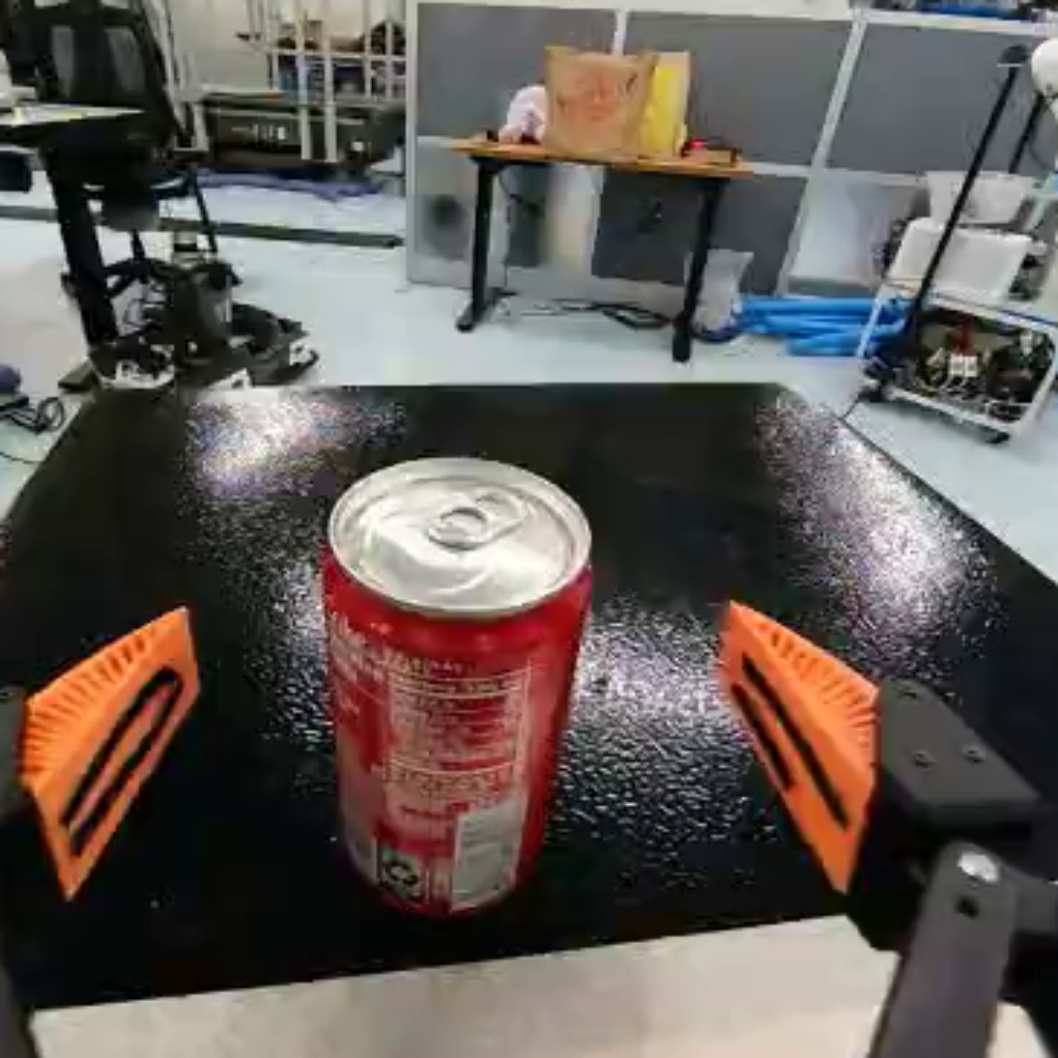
Distance (the red drink can near column 453, row 723, the light strip near column 459, row 1042): 73mm
the red drink can near column 453, row 723 physical width: 54mm
lens-to-red drink can near column 453, row 723 distance: 143mm
